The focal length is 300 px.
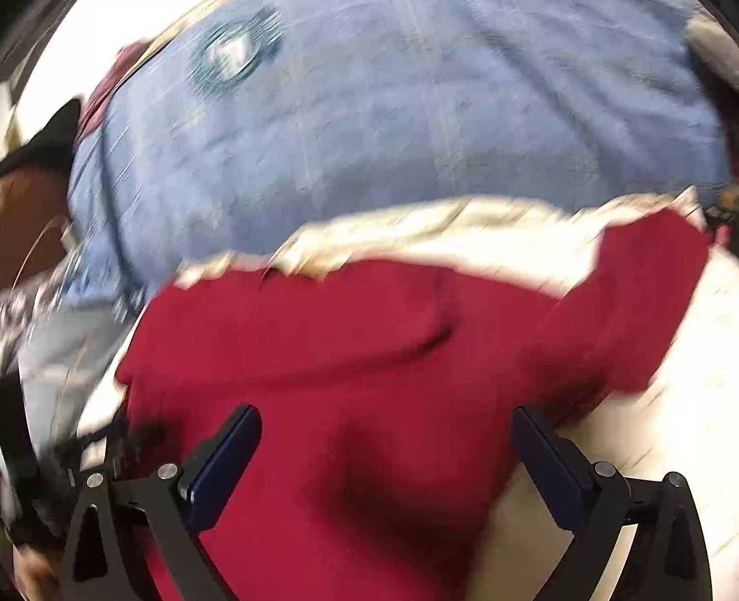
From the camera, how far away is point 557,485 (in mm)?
62

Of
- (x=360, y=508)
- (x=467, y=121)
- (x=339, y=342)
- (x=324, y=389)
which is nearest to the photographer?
(x=360, y=508)

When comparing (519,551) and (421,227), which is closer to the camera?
(519,551)

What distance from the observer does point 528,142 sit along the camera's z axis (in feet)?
0.815

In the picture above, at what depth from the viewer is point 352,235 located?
1.063 feet

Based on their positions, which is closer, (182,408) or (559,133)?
(182,408)

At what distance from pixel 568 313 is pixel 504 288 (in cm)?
6.0

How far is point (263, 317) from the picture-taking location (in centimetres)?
25.1

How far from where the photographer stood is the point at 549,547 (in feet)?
0.262

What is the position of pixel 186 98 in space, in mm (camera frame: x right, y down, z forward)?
(-262, -290, 301)

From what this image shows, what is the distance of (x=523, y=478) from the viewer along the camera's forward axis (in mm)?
109

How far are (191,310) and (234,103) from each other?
0.858 feet

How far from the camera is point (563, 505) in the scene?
0.186 feet

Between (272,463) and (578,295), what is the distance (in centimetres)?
20.5

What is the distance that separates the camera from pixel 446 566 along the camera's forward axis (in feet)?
0.292

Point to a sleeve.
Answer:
(639, 296)

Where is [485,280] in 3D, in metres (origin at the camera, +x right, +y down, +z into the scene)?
(0.087, -0.016, 0.216)

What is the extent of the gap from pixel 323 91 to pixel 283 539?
391 millimetres
